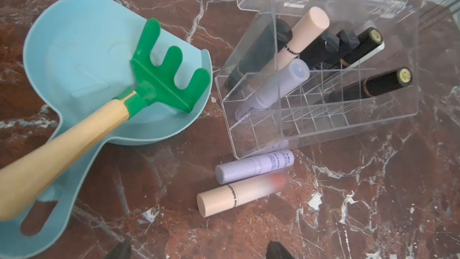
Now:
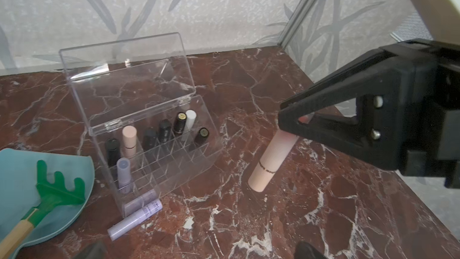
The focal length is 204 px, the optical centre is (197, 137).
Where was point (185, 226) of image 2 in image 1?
[310, 203]
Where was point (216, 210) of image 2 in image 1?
[350, 199]
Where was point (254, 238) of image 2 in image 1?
[393, 257]
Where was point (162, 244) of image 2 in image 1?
[279, 216]
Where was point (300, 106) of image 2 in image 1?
moved
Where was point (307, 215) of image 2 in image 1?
out of view
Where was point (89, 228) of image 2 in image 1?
[190, 152]
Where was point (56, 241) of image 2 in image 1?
[146, 152]
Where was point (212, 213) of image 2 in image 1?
[346, 200]
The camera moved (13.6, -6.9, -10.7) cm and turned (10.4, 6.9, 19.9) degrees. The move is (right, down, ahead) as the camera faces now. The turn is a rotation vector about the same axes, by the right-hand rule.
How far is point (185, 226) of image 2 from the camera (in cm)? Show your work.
In image 1: (310, 203)
Lens distortion: small, but non-square pixels can throw off triangulation
Estimated depth ≈ 32.6 cm
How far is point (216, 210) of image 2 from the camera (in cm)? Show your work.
In image 1: (350, 199)
Lens distortion: small
With the camera's turn undone = (350, 199) rotated by (-10.4, -6.9, -19.9) degrees = (338, 183)
Disparity in x = 338 − 216 = 122 px
Pixels from centre = 338 − 197 = 141 px
Depth = (focal length × move right − pixels from centre × move ahead) / disparity = (204 × 13.6 − 141 × (-10.7)) / 122 = (2774.4 − (-1508.7)) / 122 = 4283.1 / 122 = 35.1 cm
